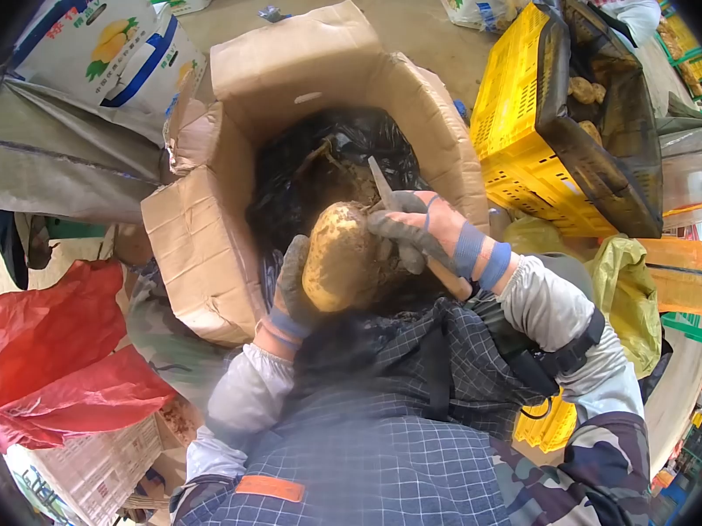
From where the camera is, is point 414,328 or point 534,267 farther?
point 414,328

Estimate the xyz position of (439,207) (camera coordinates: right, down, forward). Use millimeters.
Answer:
(88, -56, 257)

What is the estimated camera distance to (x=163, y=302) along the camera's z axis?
376 millimetres

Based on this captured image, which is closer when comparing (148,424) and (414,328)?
(414,328)

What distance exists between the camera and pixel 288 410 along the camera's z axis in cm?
33.8

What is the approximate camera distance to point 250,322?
35.4 centimetres

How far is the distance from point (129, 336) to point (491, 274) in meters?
0.558

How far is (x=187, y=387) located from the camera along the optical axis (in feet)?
1.206

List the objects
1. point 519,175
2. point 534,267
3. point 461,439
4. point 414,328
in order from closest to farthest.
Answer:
point 461,439
point 534,267
point 414,328
point 519,175

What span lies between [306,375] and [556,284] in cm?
35.6

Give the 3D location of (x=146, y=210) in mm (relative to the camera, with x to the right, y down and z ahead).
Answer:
(-327, -86, 336)

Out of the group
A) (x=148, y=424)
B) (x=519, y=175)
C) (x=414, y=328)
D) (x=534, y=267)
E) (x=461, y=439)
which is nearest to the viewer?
(x=461, y=439)

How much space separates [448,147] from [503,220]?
0.440m

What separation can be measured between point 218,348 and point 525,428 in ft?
3.164

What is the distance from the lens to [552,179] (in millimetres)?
437

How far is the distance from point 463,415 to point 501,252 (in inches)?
9.35

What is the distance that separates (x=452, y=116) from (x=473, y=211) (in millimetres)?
154

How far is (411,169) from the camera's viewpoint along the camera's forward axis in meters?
0.509

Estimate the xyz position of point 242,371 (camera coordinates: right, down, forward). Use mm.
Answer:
(-140, 139, 309)

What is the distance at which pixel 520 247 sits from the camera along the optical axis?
0.613 metres

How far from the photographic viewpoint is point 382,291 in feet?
1.722

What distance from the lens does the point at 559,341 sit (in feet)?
0.672
